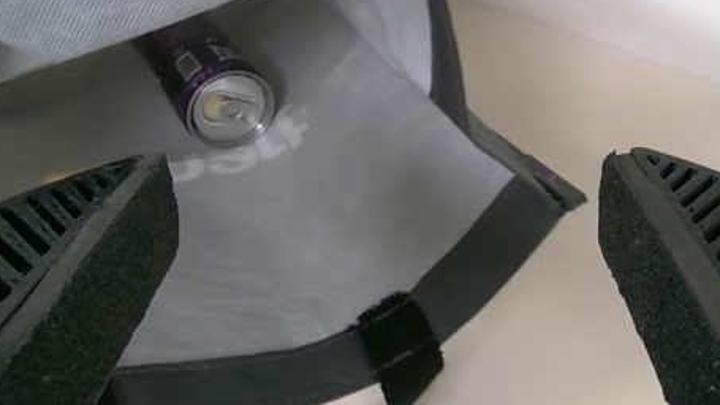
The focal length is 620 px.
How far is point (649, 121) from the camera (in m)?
0.418
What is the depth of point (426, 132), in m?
0.300
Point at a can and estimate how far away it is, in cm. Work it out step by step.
Pixel: (222, 98)
Edges: (173, 103), (245, 60)
Span in the image = √((245 - 173)² + (103 - 60)²) = 84 px
Physical span ≈ 5.1 cm
Depth = focal length × physical span / span in the image = 620 × 5.1 / 84 = 37.6 cm
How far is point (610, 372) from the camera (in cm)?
32.8
